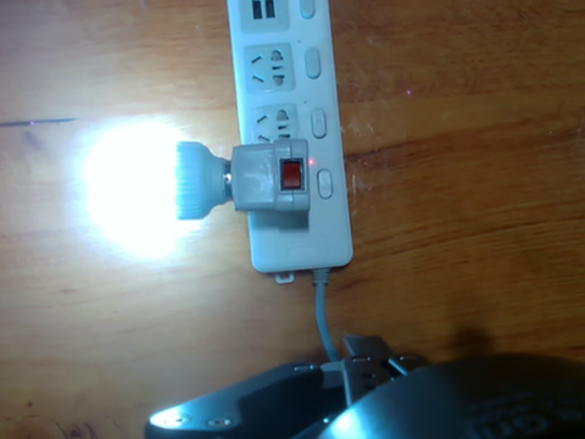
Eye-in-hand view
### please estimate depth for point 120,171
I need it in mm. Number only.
409

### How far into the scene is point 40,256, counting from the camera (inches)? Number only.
15.9

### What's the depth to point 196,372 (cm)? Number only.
40.2

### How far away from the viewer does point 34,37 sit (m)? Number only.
0.413

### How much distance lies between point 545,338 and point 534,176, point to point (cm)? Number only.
11.8

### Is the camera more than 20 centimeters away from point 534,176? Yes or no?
Yes

